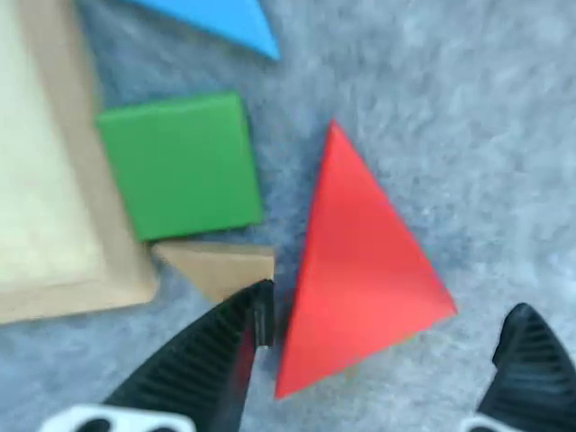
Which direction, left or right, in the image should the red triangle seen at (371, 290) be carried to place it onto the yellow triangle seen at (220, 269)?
left
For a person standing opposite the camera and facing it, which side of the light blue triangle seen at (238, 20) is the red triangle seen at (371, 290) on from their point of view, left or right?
left
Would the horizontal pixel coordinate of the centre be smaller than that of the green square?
no
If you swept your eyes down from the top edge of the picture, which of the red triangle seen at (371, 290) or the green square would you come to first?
the green square
